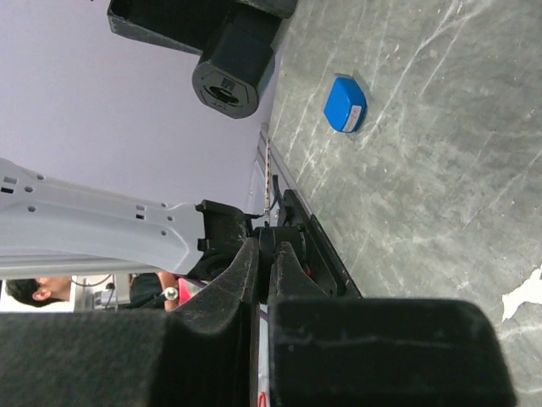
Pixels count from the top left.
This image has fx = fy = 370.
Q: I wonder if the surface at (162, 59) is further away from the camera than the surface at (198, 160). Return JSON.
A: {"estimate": false}
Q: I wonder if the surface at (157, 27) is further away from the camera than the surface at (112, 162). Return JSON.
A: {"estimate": false}
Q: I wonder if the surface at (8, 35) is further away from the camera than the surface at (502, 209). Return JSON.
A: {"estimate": true}
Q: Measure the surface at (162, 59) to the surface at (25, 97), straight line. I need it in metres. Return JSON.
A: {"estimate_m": 0.211}
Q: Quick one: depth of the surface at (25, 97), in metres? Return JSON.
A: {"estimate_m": 0.567}
